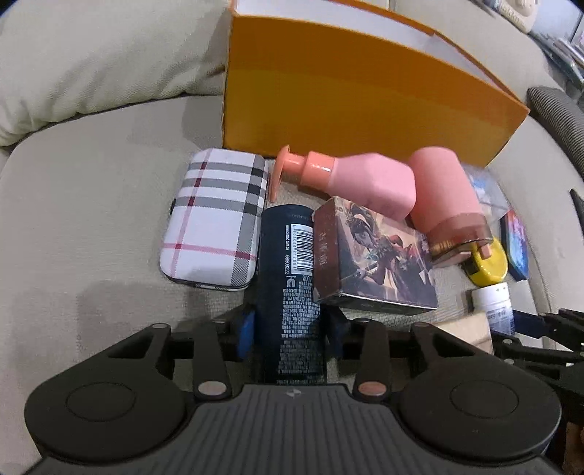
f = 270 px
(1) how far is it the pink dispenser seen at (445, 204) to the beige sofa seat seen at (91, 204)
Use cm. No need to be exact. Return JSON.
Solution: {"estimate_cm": 28}
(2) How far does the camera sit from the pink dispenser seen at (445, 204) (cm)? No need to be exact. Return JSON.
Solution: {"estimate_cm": 17}
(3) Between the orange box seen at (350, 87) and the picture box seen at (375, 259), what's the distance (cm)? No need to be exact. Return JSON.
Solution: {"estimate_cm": 12}
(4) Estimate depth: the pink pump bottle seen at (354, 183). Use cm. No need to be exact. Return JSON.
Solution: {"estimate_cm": 18}
